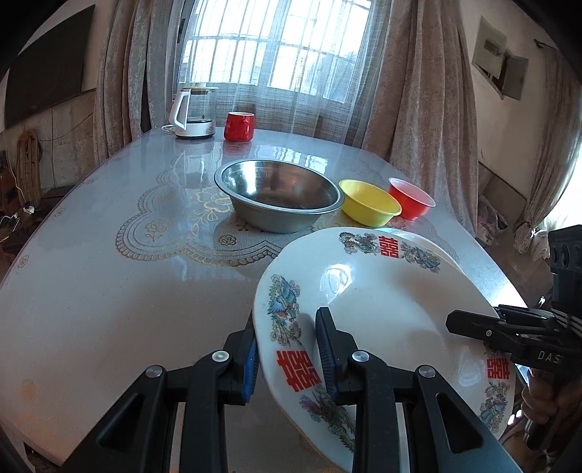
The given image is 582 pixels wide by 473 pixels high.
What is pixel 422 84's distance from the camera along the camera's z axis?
27.31 inches

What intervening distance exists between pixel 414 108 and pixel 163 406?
1.214 m

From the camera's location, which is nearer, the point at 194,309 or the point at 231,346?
the point at 231,346

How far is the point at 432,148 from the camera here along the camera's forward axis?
2.827ft

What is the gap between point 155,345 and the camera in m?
0.141

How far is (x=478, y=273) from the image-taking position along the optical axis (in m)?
0.329

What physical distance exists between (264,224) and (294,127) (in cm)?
97.2

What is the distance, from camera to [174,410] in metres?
0.060

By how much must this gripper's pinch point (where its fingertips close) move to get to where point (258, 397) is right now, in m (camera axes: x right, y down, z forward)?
(-0.022, 0.067, 0.003)

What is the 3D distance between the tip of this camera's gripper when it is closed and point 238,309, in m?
0.073

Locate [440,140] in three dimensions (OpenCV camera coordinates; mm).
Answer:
(760, -570, 824)

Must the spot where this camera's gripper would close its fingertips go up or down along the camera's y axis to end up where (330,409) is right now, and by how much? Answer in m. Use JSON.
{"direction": "down", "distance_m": 0.034}

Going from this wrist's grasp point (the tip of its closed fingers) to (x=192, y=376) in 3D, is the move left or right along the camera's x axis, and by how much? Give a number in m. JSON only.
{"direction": "left", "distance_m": 0.034}

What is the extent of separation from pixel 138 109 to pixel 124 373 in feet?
3.521

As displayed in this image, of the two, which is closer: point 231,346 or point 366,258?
point 231,346

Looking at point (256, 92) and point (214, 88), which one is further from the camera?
point (256, 92)

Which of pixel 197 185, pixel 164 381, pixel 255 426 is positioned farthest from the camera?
pixel 197 185

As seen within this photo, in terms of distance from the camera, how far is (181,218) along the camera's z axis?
268 mm

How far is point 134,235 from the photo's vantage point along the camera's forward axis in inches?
8.80

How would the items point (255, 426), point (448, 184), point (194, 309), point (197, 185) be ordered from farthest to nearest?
1. point (448, 184)
2. point (197, 185)
3. point (194, 309)
4. point (255, 426)

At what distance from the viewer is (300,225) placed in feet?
0.876

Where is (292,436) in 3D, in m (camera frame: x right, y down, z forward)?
(0.002, 0.125, 0.115)

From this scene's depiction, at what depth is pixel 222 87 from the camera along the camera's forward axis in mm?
824

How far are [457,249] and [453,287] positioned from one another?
0.309 m

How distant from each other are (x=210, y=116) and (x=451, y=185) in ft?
4.357

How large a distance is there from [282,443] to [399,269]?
16.7 cm

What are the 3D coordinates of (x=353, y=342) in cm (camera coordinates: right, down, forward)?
(2.8, 3.8, 8.8)
